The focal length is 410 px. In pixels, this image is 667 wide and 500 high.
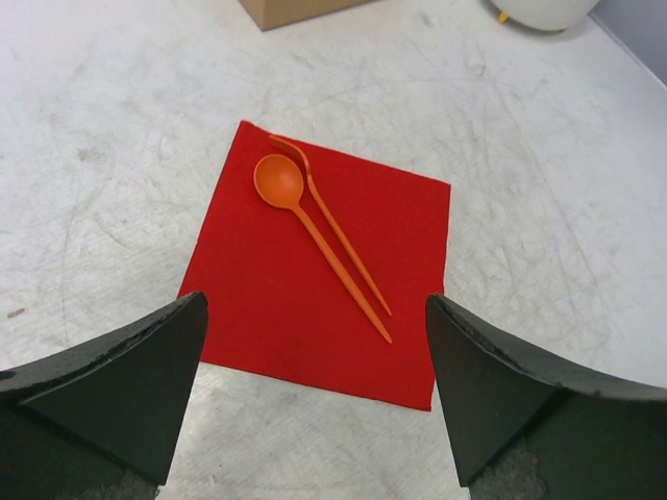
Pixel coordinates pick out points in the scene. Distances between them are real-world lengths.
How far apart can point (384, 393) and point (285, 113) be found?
25.6cm

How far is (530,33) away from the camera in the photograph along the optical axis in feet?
1.618

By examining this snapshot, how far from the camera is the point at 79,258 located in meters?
0.290

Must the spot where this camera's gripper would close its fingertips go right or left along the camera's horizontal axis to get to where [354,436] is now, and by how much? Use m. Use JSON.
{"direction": "right", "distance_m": 0.021}

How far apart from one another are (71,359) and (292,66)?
0.374 meters

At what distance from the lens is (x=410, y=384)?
30.2 cm

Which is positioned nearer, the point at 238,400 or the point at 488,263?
the point at 238,400

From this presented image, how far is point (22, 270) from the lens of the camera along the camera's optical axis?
0.279m

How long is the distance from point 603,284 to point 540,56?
0.283 metres

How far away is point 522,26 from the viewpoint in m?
0.495

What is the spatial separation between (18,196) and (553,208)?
457mm

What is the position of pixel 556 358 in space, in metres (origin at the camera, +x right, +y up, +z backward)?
(0.049, -0.023, -0.089)

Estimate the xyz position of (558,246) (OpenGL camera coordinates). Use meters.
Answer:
(0.211, 0.008, -0.379)

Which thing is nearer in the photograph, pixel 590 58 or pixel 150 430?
pixel 150 430

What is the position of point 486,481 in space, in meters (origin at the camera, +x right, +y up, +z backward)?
(0.036, -0.052, -0.094)

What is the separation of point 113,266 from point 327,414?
0.186 m

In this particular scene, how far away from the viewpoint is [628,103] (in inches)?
18.93

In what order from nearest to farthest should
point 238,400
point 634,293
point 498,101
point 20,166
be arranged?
point 238,400 → point 20,166 → point 634,293 → point 498,101

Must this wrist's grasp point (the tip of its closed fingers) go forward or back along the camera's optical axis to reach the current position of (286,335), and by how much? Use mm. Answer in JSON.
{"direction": "forward", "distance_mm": 148}

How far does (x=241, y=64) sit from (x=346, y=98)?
0.105 meters

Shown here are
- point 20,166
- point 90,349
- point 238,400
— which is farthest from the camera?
point 20,166

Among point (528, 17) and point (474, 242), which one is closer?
point (474, 242)

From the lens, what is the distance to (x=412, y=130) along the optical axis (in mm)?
397

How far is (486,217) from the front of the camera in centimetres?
37.6

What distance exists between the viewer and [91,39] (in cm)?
36.3

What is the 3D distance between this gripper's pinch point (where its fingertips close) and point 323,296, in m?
0.165

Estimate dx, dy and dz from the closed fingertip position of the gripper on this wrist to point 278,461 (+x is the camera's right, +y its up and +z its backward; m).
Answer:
(-0.030, -0.119, -0.118)
